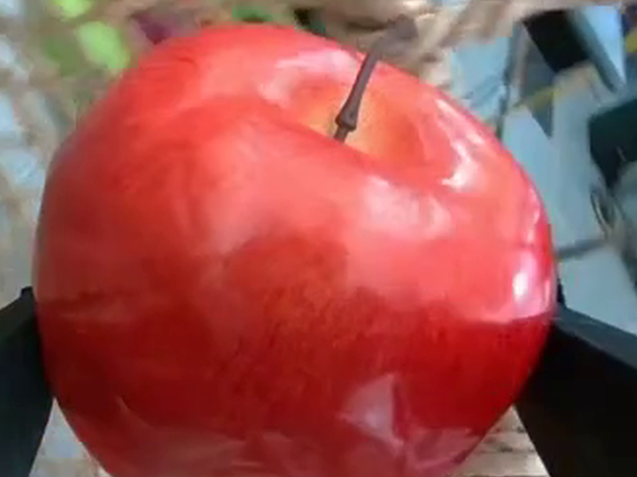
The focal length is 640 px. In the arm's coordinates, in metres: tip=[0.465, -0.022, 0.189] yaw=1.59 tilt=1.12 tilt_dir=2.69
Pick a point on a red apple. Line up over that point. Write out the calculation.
Red apple: pixel (295, 287)
Where the gripper would land: (289, 310)
Offset right in the picture ≈ -0.024 m
Offset up in the picture ≈ -0.011 m, ignoring height (the point only appears above the landing spot because of the viewpoint)
Picture right, in the arm's axes = (cos(yaw), sin(yaw)) = (cos(1.59), sin(1.59)) = (-0.019, 1.000)
Picture up, in the arm's axes = (-sin(yaw), cos(yaw)) = (-1.000, -0.019)
Move = offset right × picture right + offset up × picture up = -0.024 × (-0.019, 1.000) + (-0.011) × (-1.000, -0.019) = (0.011, -0.024) m
New position = tip + move = (0.465, -0.022) + (0.011, -0.024) = (0.476, -0.046) m
Distance to move = √(0.011² + (-0.024)²) = 0.026 m
Lined up before the move (within 0.02 m)? 0.026 ≥ 0.02, so no
